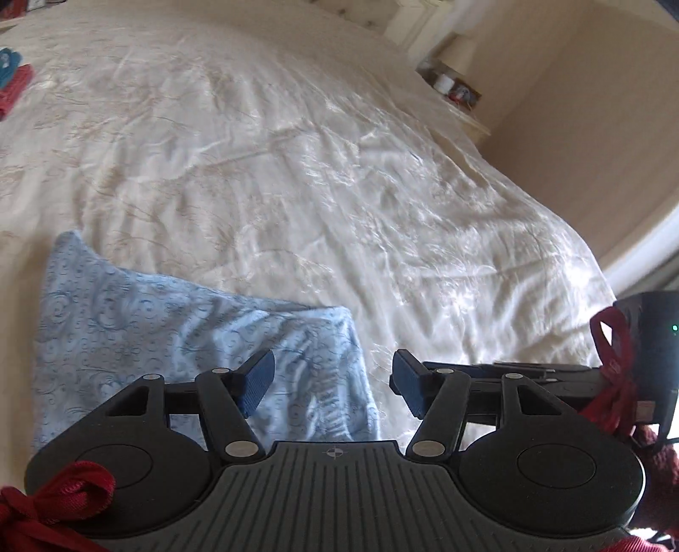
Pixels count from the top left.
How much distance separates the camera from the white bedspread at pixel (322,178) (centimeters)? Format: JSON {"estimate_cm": 42.1}
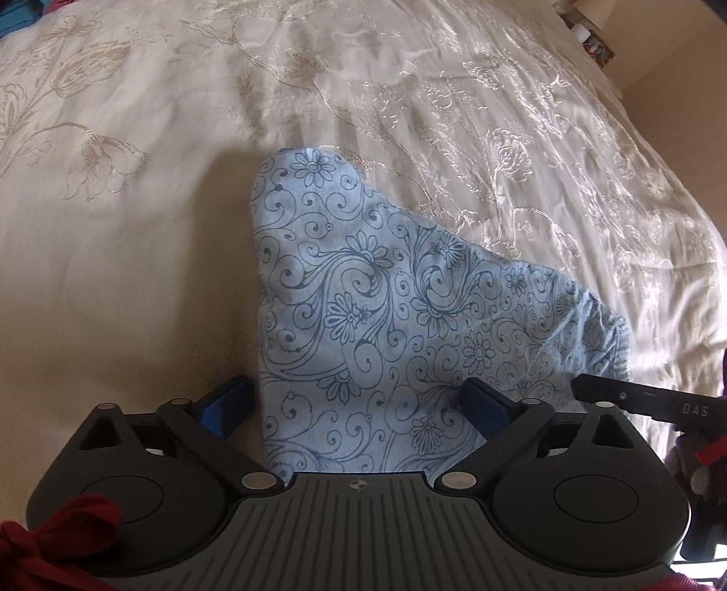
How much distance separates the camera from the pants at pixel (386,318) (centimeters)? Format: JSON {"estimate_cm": 14.1}
